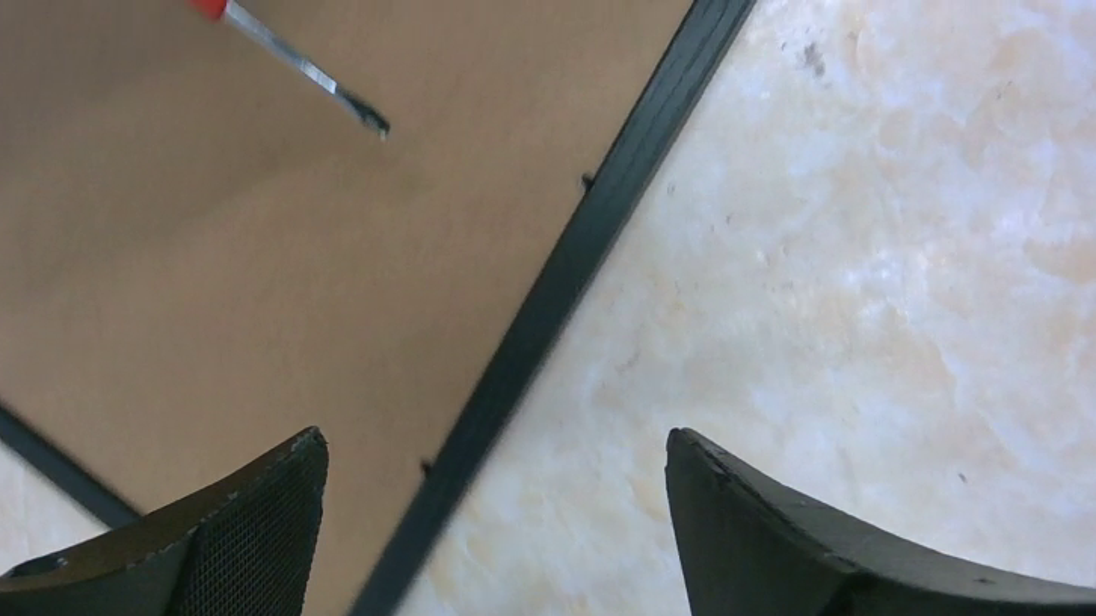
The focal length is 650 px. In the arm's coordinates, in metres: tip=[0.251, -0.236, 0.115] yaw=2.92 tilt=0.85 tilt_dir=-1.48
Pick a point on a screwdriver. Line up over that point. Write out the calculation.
Screwdriver: at (364, 112)
Spot straight below the gripper: (585, 396)
Offset right in the picture: about -0.086 m
Offset up in the picture: about 0.109 m
Picture right, in the arm's axes = (cos(yaw), sin(yaw)) = (cos(2.92), sin(2.92)) = (-0.976, 0.220)
Picture up, in the arm's axes = (-sin(yaw), cos(yaw)) = (-0.220, -0.976)
Move = offset right * picture right + offset up * picture up = -0.086 * (-0.976, 0.220) + 0.109 * (-0.220, -0.976) = (0.060, -0.125) m
Goal = tip + move = (0.251, -0.236) + (0.060, -0.125) = (0.311, -0.361) m
Distance to move = sqrt(0.060^2 + (-0.125)^2) = 0.139 m
Already lined up (within 0.02 m)? 0.139 >= 0.02, so no
